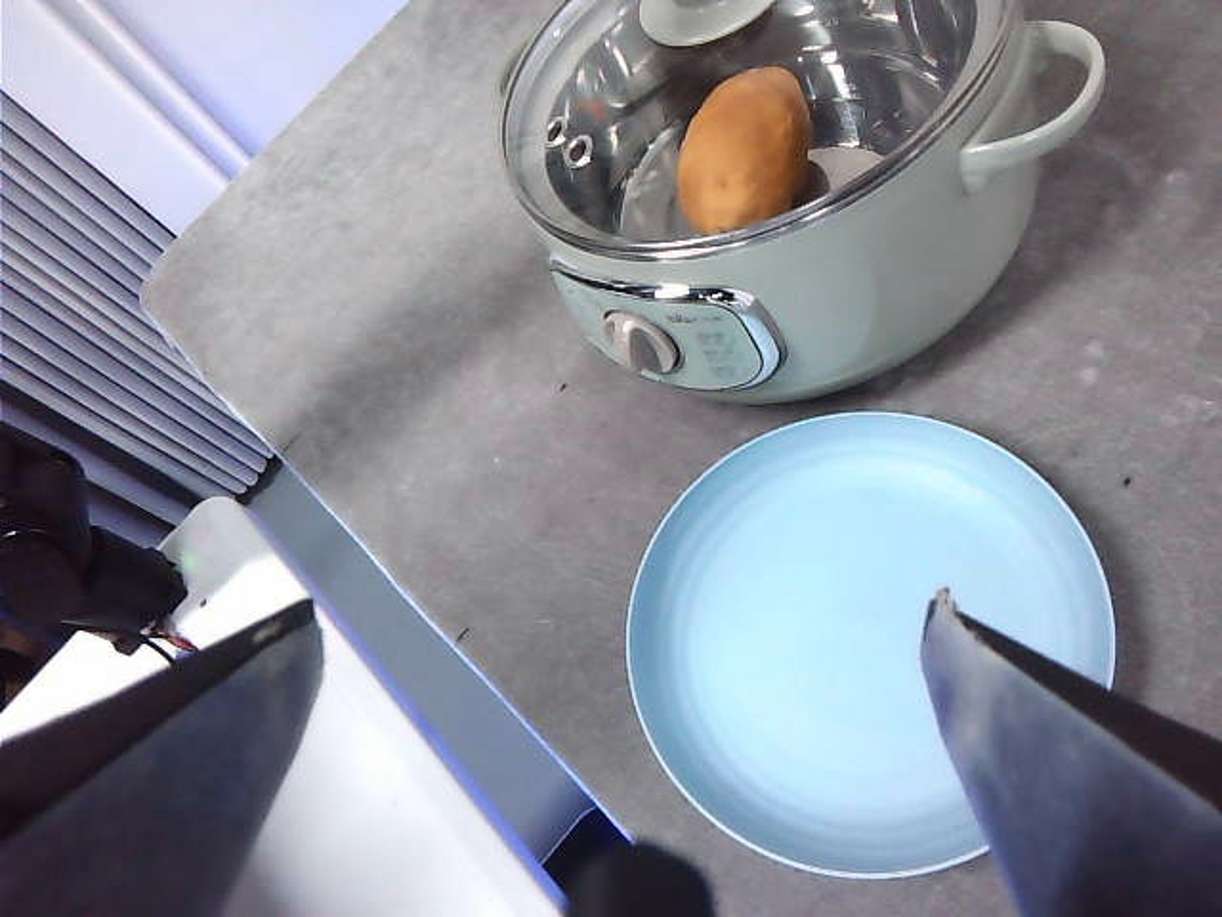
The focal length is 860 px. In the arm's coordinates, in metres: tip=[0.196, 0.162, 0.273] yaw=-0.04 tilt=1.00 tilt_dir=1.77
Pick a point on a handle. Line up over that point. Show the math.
Handle: at (982, 161)
Going straight down, the gripper lands at: (845, 869)
Offset right in the image ≈ 0.098 m
Offset up in the image ≈ 0.230 m
Image right, in the arm's axes = (cos(yaw), sin(yaw)) = (cos(-0.04), sin(-0.04)) = (0.999, -0.040)
Image up, in the arm's axes = (-sin(yaw), cos(yaw)) = (0.040, 0.999)
Move = offset right * image right + offset up * image up = 0.098 * (0.999, -0.040) + 0.230 * (0.040, 0.999) = (0.107, 0.226) m
Goal = tip + move = (0.196, 0.162) + (0.107, 0.226) = (0.303, 0.388) m
Distance to move = sqrt(0.107^2 + 0.226^2) = 0.250 m
Lined up before the move (within 0.02 m)? 0.250 >= 0.02, so no
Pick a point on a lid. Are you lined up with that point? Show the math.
Lid: at (604, 100)
Going straight down, the gripper lands at: (845, 869)
Offset right in the image ≈ -0.068 m
Offset up in the image ≈ 0.371 m
Image right, in the arm's axes = (cos(yaw), sin(yaw)) = (cos(-0.04), sin(-0.04)) = (0.999, -0.040)
Image up, in the arm's axes = (-sin(yaw), cos(yaw)) = (0.040, 0.999)
Move = offset right * image right + offset up * image up = -0.068 * (0.999, -0.040) + 0.371 * (0.040, 0.999) = (-0.053, 0.373) m
Goal = tip + move = (0.196, 0.162) + (-0.053, 0.373) = (0.143, 0.535) m
Distance to move = sqrt((-0.053)^2 + 0.373^2) = 0.377 m
Lined up (within 0.02 m)? 0.377 >= 0.02, so no
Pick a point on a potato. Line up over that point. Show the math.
Potato: at (745, 170)
Going straight down, the gripper lands at: (845, 869)
Offset right in the image ≈ 0.003 m
Offset up in the image ≈ 0.290 m
Image right, in the arm's axes = (cos(yaw), sin(yaw)) = (cos(-0.04), sin(-0.04)) = (0.999, -0.040)
Image up, in the arm's axes = (-sin(yaw), cos(yaw)) = (0.040, 0.999)
Move = offset right * image right + offset up * image up = 0.003 * (0.999, -0.040) + 0.290 * (0.040, 0.999) = (0.015, 0.290) m
Goal = tip + move = (0.196, 0.162) + (0.015, 0.290) = (0.211, 0.452) m
Distance to move = sqrt(0.015^2 + 0.290^2) = 0.290 m
Lined up before the move (within 0.02 m)? 0.290 >= 0.02, so no
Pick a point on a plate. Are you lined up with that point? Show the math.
Plate: at (787, 577)
Going straight down, the gripper lands at: (845, 869)
Offset right in the image ≈ -0.011 m
Offset up in the image ≈ 0.126 m
Image right, in the arm's axes = (cos(yaw), sin(yaw)) = (cos(-0.04), sin(-0.04)) = (0.999, -0.040)
Image up, in the arm's axes = (-sin(yaw), cos(yaw)) = (0.040, 0.999)
Move = offset right * image right + offset up * image up = -0.011 * (0.999, -0.040) + 0.126 * (0.040, 0.999) = (-0.006, 0.126) m
Goal = tip + move = (0.196, 0.162) + (-0.006, 0.126) = (0.190, 0.288) m
Distance to move = sqrt((-0.006)^2 + 0.126^2) = 0.126 m
Lined up (within 0.02 m)? 0.126 >= 0.02, so no
